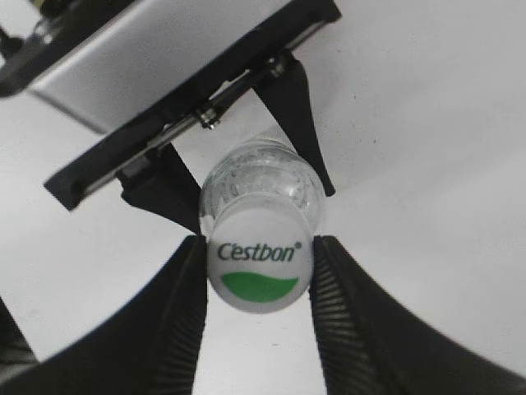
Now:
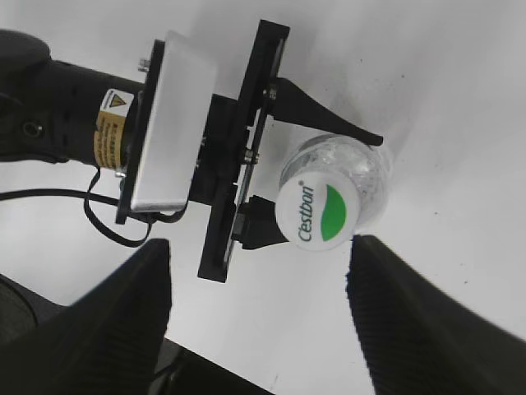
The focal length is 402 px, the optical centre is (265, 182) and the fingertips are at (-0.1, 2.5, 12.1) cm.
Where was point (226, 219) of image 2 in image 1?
[126, 153]
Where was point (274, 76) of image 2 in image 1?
[288, 50]
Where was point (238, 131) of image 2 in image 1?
[215, 79]
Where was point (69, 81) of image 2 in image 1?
out of view
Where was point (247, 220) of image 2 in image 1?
[152, 173]
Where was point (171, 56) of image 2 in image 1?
out of view
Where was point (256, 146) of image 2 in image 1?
[221, 111]
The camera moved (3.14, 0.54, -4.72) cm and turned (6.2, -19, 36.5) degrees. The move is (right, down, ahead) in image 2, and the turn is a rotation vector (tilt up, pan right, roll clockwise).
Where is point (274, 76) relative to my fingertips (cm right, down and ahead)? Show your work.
In image 1: (288, 50)
Lens distortion: small
With the camera's turn undone = (288, 50) rotated by (-6.2, 19, -36.5) degrees = (343, 61)
Shift in x = 343 − 274 = 69 px
Pixels from centre = 343 − 265 = 78 px
Depth = (focal length × move right − pixels from centre × move ahead) / shift = (402 × 3.14 − 78 × (-4.72)) / 69 = (1262.28 − (-368.16)) / 69 = 1630.44 / 69 = 23.6 cm
Right of the camera = (x − centre x) × depth / focal length = (274 − 265) × 23.6 / 402 = 0.5 cm
Down from the camera = (y − centre y) × depth / focal length = (76 − 182) × 23.6 / 402 = -6.2 cm
Offset = (right, down, depth) − fingertips = (0.5, -6.2, 23.6) − (-0.1, 2.5, 12.1) = (0.6, -8.7, 11.5) cm
Is that point where the fingertips would close? no
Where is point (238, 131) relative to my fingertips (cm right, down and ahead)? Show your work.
In image 1: (215, 79)
Lens distortion: small
With the camera's turn undone = (215, 79) rotated by (-6.2, 19, -36.5) degrees = (303, 130)
Shift in x = 303 − 238 = 65 px
Pixels from centre = 303 − 265 = 38 px
Depth = (focal length × move right − pixels from centre × move ahead) / shift = (402 × 3.14 − 38 × (-4.72)) / 65 = (1262.28 − (-179.36)) / 65 = 1441.64 / 65 = 22.2 cm
Right of the camera = (x − centre x) × depth / focal length = (238 − 265) × 22.2 / 402 = -1.5 cm
Down from the camera = (y − centre y) × depth / focal length = (131 − 182) × 22.2 / 402 = -2.8 cm
Offset = (right, down, depth) − fingertips = (-1.5, -2.8, 22.2) − (-0.1, 2.5, 12.1) = (-1.4, -5.3, 10.1) cm
Is that point where the fingertips would close? no
